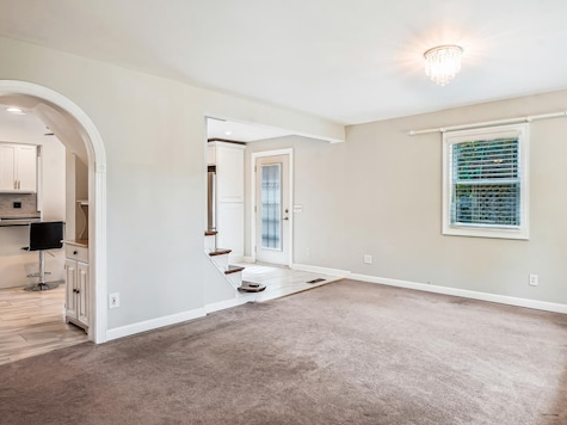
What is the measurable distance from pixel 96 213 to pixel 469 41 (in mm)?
3521

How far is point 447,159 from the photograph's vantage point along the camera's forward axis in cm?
489

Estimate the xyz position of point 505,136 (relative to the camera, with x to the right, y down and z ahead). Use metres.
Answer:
(2.80, -0.95, 4.38)

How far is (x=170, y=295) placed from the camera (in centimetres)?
396

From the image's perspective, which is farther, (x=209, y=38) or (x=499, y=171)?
(x=499, y=171)

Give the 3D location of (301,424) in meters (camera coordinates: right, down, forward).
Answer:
(0.11, 1.22, 2.12)

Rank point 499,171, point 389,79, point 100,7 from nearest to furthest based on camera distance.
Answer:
1. point 100,7
2. point 389,79
3. point 499,171

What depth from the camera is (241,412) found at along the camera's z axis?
2261mm

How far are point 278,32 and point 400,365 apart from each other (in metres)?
2.76

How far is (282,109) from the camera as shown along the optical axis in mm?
5091

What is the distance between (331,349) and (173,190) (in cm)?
227

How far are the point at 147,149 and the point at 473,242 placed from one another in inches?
163

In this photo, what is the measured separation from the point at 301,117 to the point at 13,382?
4322 millimetres

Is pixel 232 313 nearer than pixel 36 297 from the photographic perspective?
Yes

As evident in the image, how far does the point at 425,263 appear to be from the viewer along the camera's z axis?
17.0 feet

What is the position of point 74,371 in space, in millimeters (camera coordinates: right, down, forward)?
(-1557, 1195, 2892)

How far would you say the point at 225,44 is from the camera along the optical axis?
3.03 metres

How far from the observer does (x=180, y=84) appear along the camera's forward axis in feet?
13.2

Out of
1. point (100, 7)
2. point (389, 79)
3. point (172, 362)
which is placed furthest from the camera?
point (389, 79)

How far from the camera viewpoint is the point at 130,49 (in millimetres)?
3164

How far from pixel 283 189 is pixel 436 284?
3377 mm

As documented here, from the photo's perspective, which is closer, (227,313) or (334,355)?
(334,355)

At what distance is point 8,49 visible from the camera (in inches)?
118
